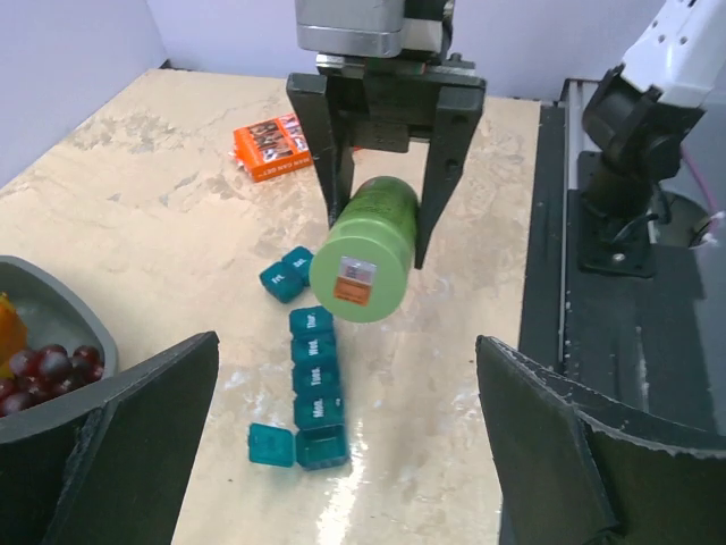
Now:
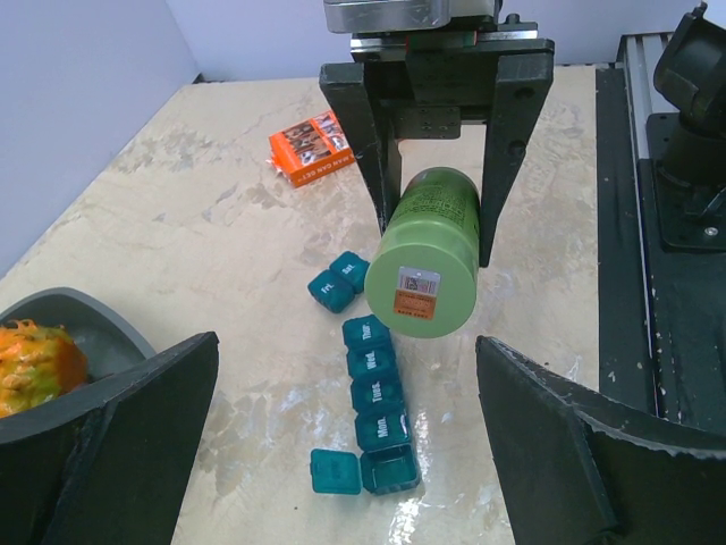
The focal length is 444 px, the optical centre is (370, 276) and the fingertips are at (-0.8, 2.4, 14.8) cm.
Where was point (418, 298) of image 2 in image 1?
[355, 285]
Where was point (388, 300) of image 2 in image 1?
[329, 285]
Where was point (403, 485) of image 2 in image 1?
[333, 461]
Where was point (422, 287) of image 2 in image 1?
[360, 276]
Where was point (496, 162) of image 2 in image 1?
[434, 177]
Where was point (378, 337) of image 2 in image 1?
[321, 327]
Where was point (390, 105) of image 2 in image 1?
[348, 116]
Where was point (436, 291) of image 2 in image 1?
[372, 280]
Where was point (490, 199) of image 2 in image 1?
[427, 208]
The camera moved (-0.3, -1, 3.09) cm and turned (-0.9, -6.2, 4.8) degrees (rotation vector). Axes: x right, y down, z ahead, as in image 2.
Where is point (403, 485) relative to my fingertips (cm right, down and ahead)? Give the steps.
Same point in image 1: (333, 461)
Lens distortion: small
Corrected for the turn = (333, 461) rotated by (0.9, 6.2, -4.8) degrees = (396, 453)
Shift in y = 453 - 485 = -32 px
Pixels from centre = 453 - 276 = 177 px
Depth = (focal length * move down - pixels from centre * move ahead) / shift = (444 * (-1) - 177 * 3.09) / (-32) = (-444 - 546.93) / (-32) = -990.93 / (-32) = 31.0 cm
Right of the camera = (x - centre x) * depth / focal length = (403 - 370) * 31.0 / 444 = 2.3 cm
Down from the camera = (y - centre y) * depth / focal length = (485 - 276) * 31.0 / 444 = 14.6 cm
From the fingertips = (right, down, depth) - fingertips = (2.3, 14.6, 31.0) - (-0.8, 2.4, 14.8) = (3.1, 12.2, 16.2) cm
Between the fingers? no
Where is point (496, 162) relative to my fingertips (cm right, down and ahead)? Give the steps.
Same point in image 1: (434, 177)
Lens distortion: small
Corrected for the turn = (434, 177) rotated by (0.9, 6.2, -4.8) degrees = (475, 160)
Shift in x = 475 - 496 = -21 px
Pixels from centre = 475 - 370 = 105 px
Depth = (focal length * move right - pixels from centre * move ahead) / shift = (444 * (-0.3) - 105 * 3.09) / (-21) = (-133.2 - 324.45) / (-21) = -457.65 / (-21) = 21.8 cm
Right of the camera = (x - centre x) * depth / focal length = (496 - 370) * 21.8 / 444 = 6.2 cm
Down from the camera = (y - centre y) * depth / focal length = (162 - 276) * 21.8 / 444 = -5.6 cm
From the fingertips = (right, down, depth) - fingertips = (6.2, -5.6, 21.8) - (-0.8, 2.4, 14.8) = (7.0, -8.0, 7.0) cm
Between the fingers? no
